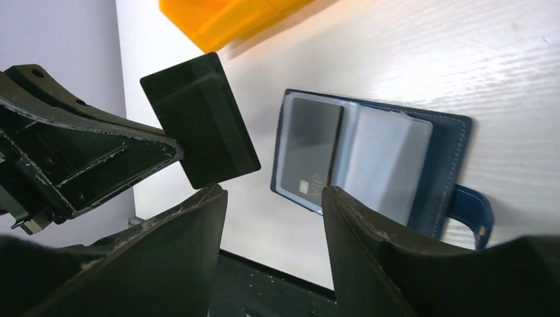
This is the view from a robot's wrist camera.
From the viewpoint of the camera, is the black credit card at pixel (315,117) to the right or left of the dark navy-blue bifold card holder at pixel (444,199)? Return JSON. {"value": "left"}
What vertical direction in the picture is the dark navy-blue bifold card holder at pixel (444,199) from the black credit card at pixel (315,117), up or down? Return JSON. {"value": "down"}
